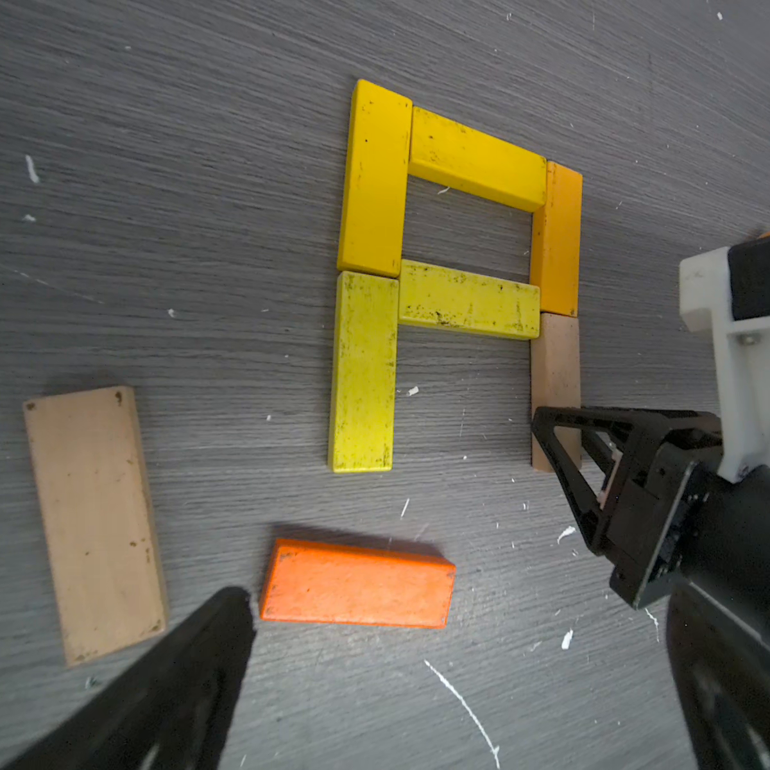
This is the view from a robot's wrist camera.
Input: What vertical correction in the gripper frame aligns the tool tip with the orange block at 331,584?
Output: Go 7.7 centimetres down.
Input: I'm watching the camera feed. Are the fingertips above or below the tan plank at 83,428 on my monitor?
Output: In the image, the fingertips are below the tan plank at 83,428.
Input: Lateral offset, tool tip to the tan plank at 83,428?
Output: It comes to 13.1 centimetres to the left.
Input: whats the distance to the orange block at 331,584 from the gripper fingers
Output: About 11.5 centimetres.
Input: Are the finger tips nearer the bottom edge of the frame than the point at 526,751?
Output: No.
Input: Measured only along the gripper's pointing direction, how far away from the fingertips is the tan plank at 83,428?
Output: 6.7 centimetres forward.
